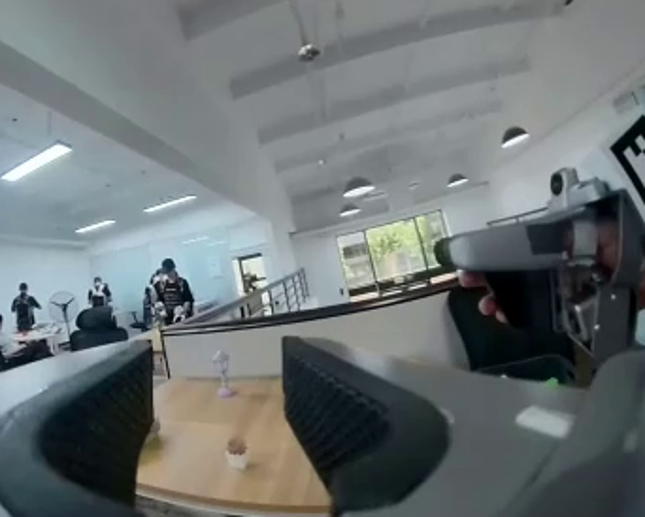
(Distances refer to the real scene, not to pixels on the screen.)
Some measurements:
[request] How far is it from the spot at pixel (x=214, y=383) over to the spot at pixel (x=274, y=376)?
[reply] 29 centimetres.
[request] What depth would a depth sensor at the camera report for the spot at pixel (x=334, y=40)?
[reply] 320 centimetres.
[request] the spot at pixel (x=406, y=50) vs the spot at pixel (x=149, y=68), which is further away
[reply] The spot at pixel (x=406, y=50).
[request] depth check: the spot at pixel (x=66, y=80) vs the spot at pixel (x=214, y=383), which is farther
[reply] The spot at pixel (x=214, y=383).
